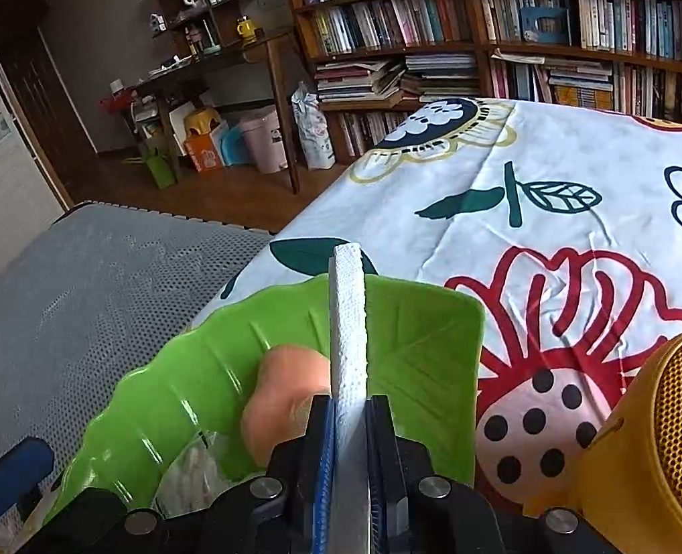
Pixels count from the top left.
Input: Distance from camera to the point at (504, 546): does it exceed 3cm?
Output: yes
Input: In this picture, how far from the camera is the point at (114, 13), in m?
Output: Looks like 2.398m.
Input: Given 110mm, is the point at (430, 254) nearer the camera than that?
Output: no
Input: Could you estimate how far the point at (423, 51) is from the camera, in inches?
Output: Roughly 55.9in.
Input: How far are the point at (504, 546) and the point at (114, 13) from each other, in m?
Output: Close to 3.661m.
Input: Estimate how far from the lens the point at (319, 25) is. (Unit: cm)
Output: Around 161.3cm.
